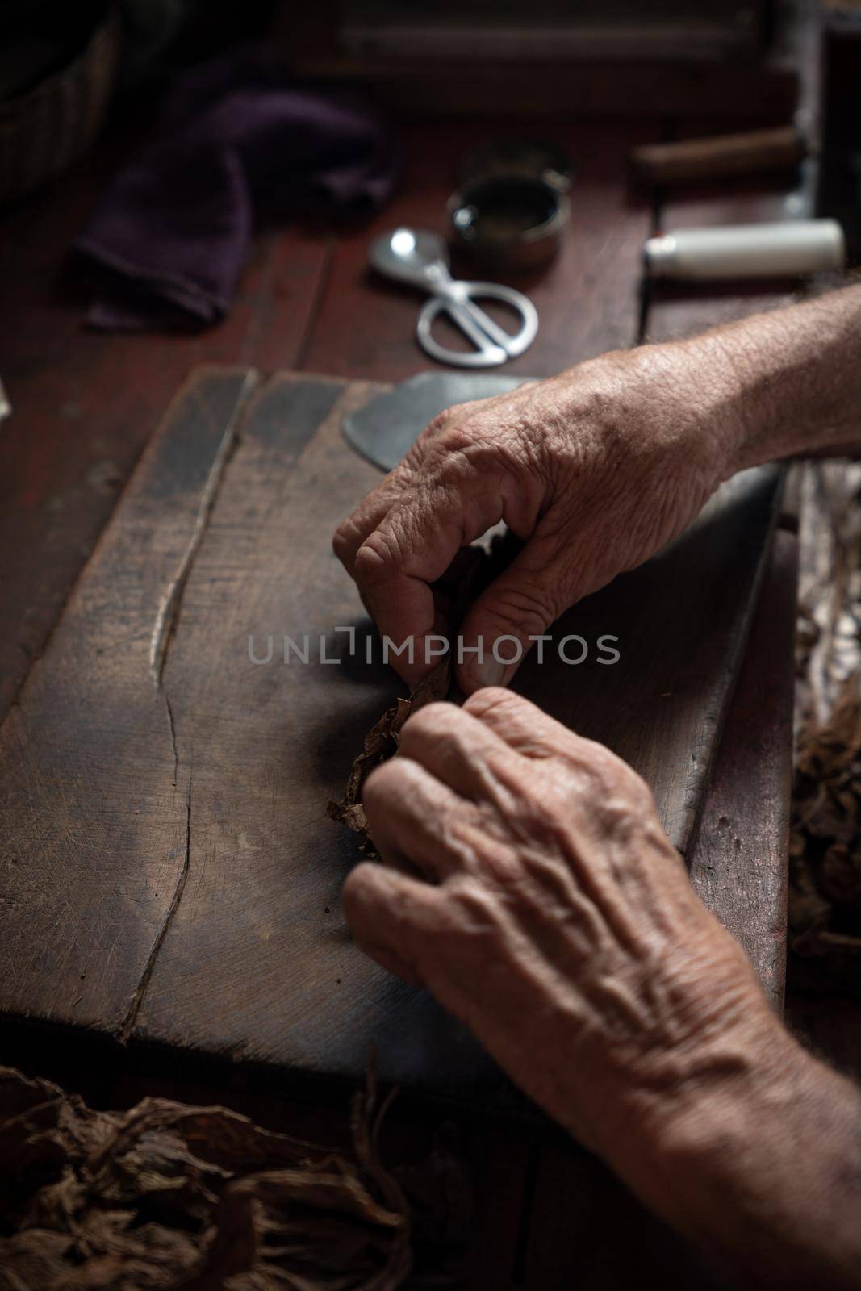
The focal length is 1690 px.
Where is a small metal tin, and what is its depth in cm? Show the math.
Position in the image: (512, 203)
Endpoints: (486, 264), (538, 144)
Size in pixels = √((538 - 486)² + (264 - 144)²) = 131 px
Actual size ≈ 7.8 cm
Depth = focal length · actual size / size in pixels = 1690 · 7.8 / 131 = 100.6 cm
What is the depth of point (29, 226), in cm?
103.9
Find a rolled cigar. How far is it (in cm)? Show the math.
Position in the image: (720, 155)
Endpoints: (634, 165), (806, 145)
Size in pixels = √((806 - 634)² + (165 - 145)²) = 173 px
Actual size ≈ 10.5 cm
Depth = focal length · actual size / size in pixels = 1690 · 10.5 / 173 = 102.6 cm
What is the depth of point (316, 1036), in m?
0.68
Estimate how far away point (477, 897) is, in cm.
64.6
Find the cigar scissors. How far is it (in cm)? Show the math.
Position in the image: (453, 300)
Endpoints: (380, 236), (516, 354)
Size in pixels = √((516 - 380)² + (354 - 236)²) = 180 px
Actual size ≈ 10.3 cm
Depth = focal length · actual size / size in pixels = 1690 · 10.3 / 180 = 96.7 cm
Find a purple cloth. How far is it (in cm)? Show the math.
Position in the image: (225, 187)
Endpoints: (88, 316), (351, 97)
Size in pixels = √((351 - 88)² + (316 - 97)²) = 342 px
Actual size ≈ 20.7 cm
Depth = focal length · actual size / size in pixels = 1690 · 20.7 / 342 = 102.3 cm
